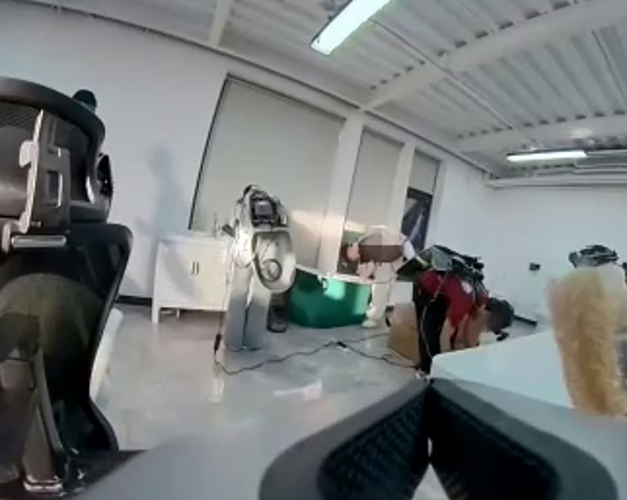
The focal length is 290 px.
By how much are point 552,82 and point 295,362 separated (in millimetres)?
3514

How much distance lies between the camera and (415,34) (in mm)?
2147

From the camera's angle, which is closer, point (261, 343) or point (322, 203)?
point (261, 343)

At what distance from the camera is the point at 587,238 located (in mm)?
2981

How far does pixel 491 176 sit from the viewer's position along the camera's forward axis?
14.070 ft

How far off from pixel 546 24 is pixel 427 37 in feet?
3.600

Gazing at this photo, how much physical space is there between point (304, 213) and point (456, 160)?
8.767ft

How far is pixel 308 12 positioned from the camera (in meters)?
2.315

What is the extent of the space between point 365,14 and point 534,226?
4.117 m

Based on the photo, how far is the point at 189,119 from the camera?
310.7cm

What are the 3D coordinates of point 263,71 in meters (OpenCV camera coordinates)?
(-0.702, -2.067, 3.293)

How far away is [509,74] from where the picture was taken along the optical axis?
7.013ft

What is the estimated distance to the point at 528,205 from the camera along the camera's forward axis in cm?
391.9

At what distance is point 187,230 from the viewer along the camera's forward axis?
3264mm

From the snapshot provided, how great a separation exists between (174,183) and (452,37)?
3.046 m

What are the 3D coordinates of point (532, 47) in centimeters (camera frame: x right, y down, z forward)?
(153.3, -160.5, 150.7)

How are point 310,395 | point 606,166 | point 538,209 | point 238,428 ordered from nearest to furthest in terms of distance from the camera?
point 238,428 < point 310,395 < point 606,166 < point 538,209

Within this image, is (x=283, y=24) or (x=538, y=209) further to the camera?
(x=538, y=209)

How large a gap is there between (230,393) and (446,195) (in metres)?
4.058

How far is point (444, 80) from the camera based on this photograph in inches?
105.11

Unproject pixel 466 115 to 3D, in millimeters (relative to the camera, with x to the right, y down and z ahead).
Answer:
(1906, -1821, 3264)

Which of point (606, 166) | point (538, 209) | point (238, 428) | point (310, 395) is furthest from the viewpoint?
point (538, 209)

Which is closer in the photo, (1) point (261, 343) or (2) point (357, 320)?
(1) point (261, 343)
